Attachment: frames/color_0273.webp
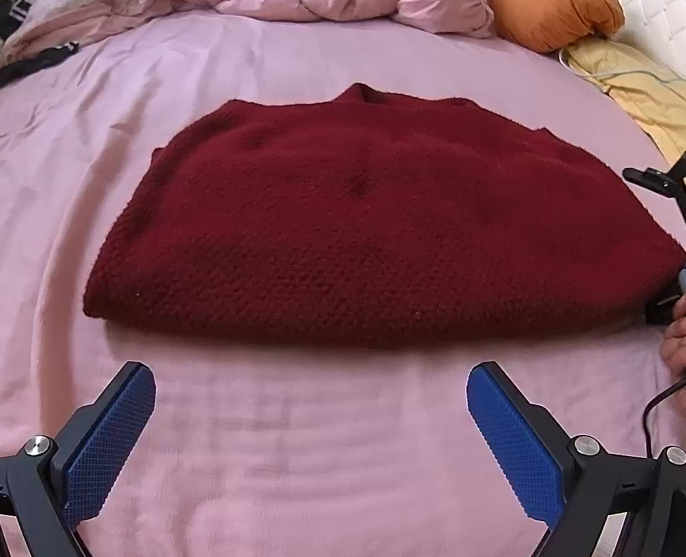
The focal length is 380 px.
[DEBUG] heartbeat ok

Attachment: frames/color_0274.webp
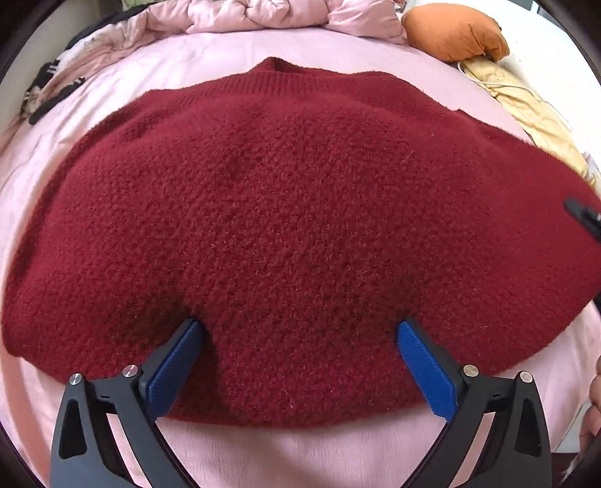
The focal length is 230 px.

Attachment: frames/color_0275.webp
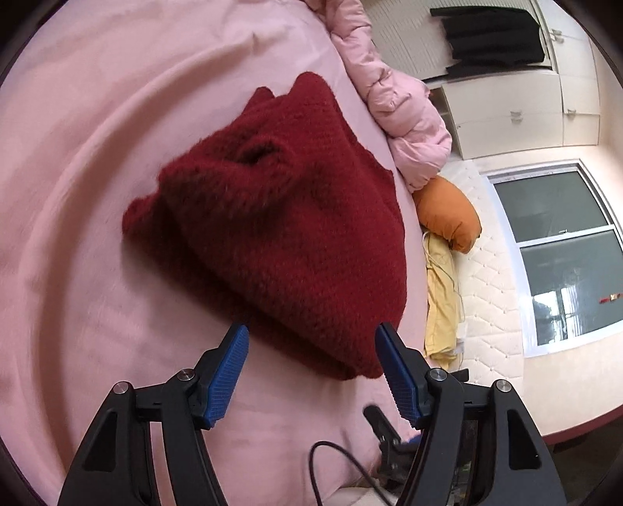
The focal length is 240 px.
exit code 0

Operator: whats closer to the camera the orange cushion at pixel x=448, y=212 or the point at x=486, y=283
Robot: orange cushion at pixel x=448, y=212
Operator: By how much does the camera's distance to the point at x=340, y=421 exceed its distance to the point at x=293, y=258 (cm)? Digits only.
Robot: 9.4
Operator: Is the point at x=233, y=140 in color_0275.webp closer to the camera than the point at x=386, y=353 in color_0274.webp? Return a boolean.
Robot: false
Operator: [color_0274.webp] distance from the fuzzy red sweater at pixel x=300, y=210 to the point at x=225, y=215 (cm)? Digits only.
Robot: 3.6
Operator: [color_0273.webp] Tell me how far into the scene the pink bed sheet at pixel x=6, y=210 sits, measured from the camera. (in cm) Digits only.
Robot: 27.3
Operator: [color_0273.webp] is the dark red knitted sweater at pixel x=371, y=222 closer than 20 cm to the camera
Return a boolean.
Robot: false
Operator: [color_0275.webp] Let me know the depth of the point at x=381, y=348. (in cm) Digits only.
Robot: 10.4
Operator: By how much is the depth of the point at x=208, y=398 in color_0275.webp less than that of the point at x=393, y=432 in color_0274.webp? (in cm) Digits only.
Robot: 2.3
